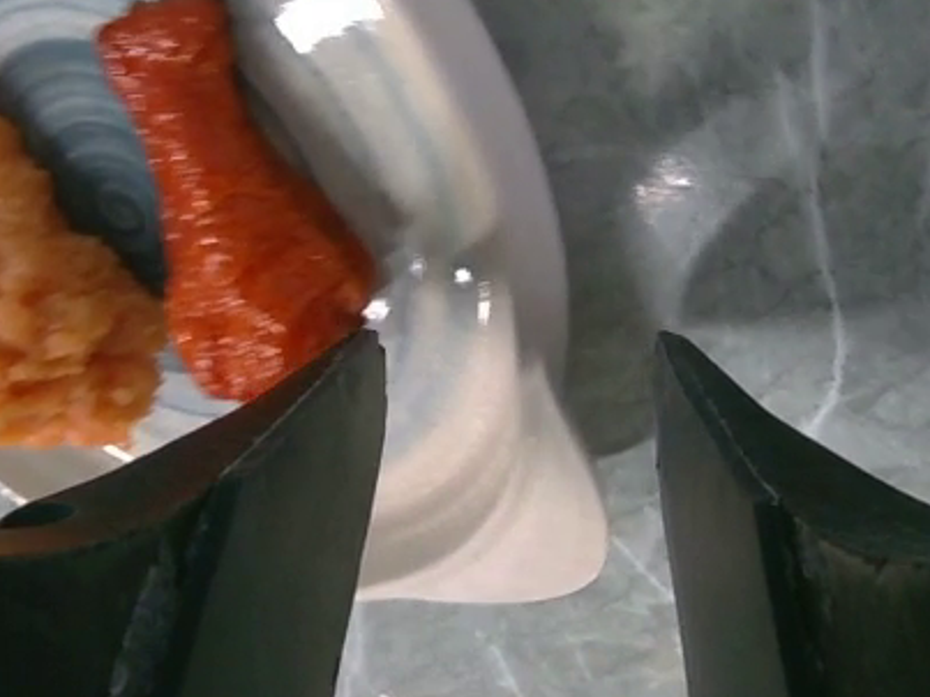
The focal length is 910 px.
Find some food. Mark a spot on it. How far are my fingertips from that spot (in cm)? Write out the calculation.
Where the fingertips would meet: at (517, 350), depth ≈ 14.9 cm
Food: at (42, 335), depth ≈ 16.1 cm
Ahead = object depth - fingertip depth = 16.1 - 14.9 = 1.2 cm
Right of the fingertips ≈ -8.5 cm
Down from the fingertips ≈ -0.1 cm
Distance = √(ahead² + right² + down²) = √(1.2² + (-8.5)² + (-0.1)²) = 8.6 cm
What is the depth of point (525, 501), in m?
0.159
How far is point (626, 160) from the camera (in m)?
0.146
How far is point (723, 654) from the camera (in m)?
0.086
